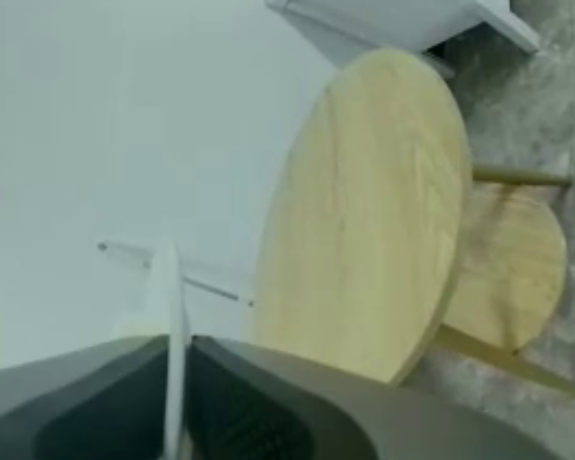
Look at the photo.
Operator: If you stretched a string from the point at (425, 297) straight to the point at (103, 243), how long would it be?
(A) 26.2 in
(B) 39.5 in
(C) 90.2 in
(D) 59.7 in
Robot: B
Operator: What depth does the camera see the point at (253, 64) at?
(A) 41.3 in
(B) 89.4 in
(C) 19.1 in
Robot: A
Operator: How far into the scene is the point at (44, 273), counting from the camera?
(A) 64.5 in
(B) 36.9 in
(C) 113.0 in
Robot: B
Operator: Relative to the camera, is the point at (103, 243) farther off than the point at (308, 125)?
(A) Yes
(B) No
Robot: A
